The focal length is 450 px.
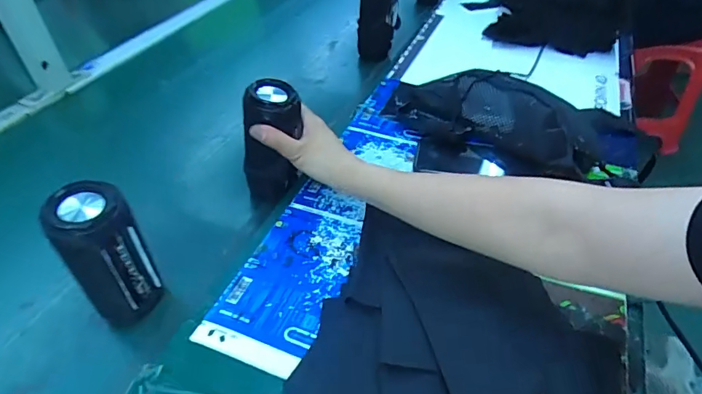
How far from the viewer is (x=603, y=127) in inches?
25.14

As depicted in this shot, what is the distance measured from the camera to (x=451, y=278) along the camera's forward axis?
43.6cm

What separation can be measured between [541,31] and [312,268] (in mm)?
671

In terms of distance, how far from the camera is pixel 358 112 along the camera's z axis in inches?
27.31

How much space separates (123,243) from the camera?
38.5 centimetres

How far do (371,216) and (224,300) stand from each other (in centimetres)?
18.7

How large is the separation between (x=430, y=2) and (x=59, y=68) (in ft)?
2.430

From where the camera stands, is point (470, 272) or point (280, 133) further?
point (280, 133)

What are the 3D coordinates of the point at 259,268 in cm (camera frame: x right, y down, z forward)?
(-9.7, 7.6, 47.7)

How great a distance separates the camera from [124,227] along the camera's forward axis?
0.381 m

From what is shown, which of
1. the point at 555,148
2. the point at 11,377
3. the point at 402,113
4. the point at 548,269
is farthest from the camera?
the point at 402,113

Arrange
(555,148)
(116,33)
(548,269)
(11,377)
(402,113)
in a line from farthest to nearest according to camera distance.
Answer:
(116,33), (402,113), (555,148), (11,377), (548,269)

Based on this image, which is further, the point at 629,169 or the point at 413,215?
the point at 629,169

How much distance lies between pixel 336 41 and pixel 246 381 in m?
0.697

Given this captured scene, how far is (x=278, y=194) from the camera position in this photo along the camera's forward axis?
57.3 cm

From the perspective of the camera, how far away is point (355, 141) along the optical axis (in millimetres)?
636

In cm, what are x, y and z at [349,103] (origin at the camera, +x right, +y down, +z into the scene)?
(-0.3, -16.7, 80.2)

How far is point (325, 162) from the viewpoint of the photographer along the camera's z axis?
508 millimetres

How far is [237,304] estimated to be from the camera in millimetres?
442

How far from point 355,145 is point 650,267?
39.8 cm

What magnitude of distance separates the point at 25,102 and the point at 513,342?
78.3 centimetres

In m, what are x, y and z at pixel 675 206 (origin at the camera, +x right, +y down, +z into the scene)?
(0.217, 0.006, 0.302)

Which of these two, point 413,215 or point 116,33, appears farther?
point 116,33
